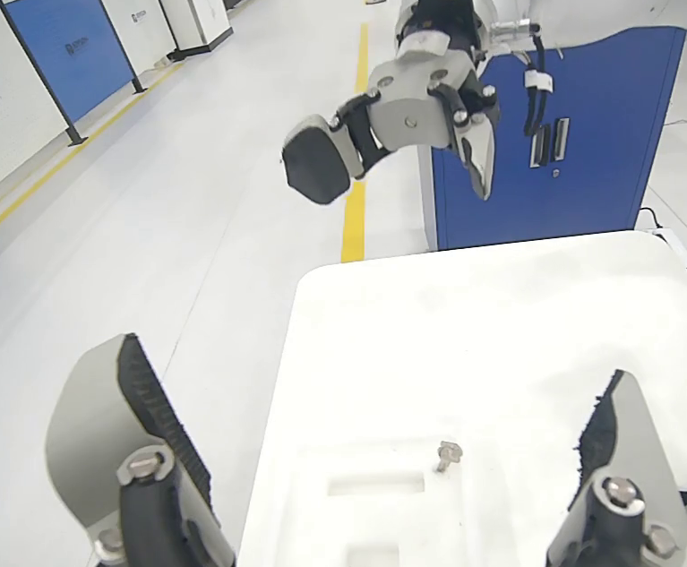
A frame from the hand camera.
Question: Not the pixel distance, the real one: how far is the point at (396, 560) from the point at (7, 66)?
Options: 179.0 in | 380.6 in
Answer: 179.0 in

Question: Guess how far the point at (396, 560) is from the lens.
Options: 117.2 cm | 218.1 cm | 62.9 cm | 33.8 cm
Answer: 33.8 cm

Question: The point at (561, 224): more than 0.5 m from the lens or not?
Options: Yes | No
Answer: Yes

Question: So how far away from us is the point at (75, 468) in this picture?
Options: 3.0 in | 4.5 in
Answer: 3.0 in

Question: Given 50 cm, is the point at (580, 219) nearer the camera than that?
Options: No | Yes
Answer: No

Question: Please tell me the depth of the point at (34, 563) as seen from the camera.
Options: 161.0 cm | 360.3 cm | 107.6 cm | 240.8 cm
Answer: 107.6 cm

